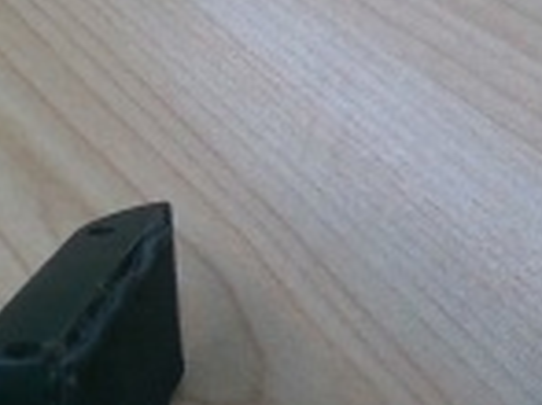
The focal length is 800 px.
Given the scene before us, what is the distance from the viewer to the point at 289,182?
121mm

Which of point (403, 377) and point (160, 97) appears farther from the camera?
point (160, 97)

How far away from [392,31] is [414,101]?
15mm

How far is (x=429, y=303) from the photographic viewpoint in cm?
10.8

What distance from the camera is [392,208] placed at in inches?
4.59

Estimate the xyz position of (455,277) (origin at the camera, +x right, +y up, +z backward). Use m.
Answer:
(0.026, -0.011, -0.110)

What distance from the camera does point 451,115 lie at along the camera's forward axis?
0.123m

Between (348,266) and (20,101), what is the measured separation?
61 millimetres

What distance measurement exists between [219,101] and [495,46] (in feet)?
0.152

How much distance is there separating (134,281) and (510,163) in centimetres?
6.5

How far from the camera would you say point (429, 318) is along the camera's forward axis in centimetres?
10.7

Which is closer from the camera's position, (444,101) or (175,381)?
(175,381)

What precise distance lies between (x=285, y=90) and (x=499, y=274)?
0.045 metres

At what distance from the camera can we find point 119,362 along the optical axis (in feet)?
0.243

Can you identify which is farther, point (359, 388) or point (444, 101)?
point (444, 101)

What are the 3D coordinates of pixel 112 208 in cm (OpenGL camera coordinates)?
(-2.3, -0.1, -12.2)

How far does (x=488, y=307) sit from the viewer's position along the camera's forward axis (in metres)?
0.107

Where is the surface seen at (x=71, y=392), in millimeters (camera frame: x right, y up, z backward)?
(-15, -15, -64)

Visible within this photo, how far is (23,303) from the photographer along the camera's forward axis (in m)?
0.071

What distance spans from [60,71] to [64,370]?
0.270 feet

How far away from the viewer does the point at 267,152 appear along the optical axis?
12.4 cm
